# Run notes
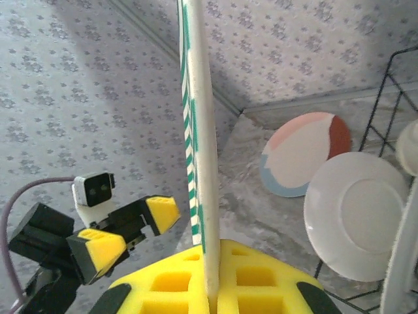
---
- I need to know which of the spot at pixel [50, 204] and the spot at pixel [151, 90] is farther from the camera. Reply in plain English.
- The more distant is the spot at pixel [151, 90].
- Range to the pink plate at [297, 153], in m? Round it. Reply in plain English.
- 0.68 m or so.
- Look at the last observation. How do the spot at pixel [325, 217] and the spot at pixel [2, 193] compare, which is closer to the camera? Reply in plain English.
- The nearer one is the spot at pixel [325, 217].
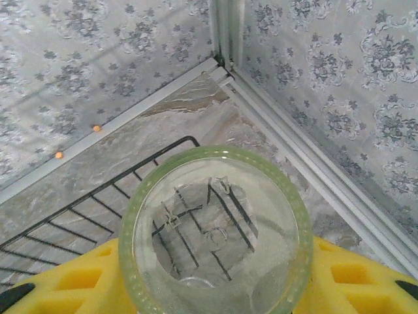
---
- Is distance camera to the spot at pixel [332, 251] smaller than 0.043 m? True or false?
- False.
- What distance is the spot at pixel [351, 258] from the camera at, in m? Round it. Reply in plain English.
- I'd estimate 0.07 m.
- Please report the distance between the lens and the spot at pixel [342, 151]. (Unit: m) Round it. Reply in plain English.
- Looks like 0.40 m.
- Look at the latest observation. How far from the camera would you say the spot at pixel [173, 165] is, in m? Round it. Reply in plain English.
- 0.08 m from the camera.
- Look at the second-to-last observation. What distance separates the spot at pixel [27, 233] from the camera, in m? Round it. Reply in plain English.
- Approximately 0.35 m.
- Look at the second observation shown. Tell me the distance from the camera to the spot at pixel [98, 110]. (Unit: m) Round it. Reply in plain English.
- Somewhere near 0.43 m.
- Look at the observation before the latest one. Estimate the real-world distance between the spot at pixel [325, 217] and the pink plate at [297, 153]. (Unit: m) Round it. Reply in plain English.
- Looks like 0.32 m.
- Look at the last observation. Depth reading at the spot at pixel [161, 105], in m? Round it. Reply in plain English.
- Its depth is about 0.44 m.
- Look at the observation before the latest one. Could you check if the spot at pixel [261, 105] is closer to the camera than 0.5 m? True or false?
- False.
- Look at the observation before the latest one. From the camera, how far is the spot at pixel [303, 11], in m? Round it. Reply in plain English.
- 0.54 m.
